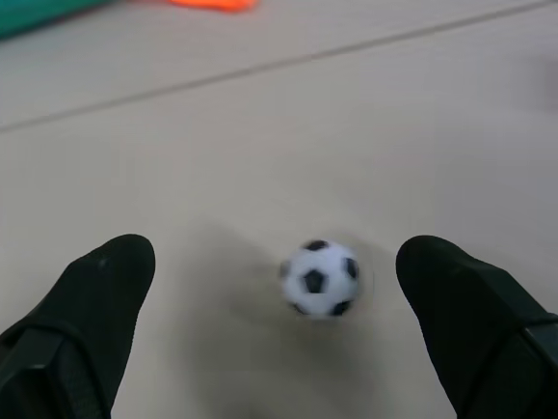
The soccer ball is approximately 0.022 meters in width.
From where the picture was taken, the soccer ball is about 0.108 meters away.
